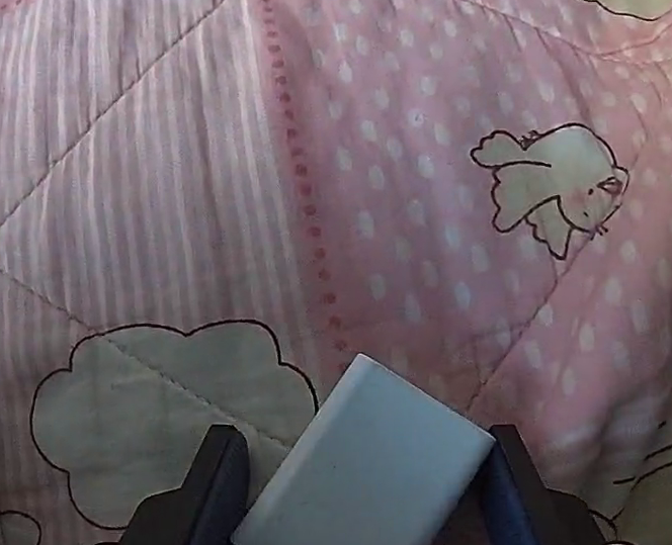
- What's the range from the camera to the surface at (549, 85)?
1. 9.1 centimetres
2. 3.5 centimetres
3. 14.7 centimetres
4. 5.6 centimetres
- 3. 14.7 centimetres
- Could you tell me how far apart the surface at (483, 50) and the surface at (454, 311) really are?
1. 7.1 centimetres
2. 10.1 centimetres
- 1. 7.1 centimetres
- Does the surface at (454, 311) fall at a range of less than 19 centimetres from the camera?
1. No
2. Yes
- 2. Yes
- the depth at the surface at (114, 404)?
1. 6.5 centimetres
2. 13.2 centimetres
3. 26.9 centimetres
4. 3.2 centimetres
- 2. 13.2 centimetres
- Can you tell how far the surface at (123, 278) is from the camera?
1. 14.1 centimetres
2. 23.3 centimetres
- 1. 14.1 centimetres
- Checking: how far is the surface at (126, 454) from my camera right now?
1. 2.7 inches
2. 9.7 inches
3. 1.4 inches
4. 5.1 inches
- 4. 5.1 inches
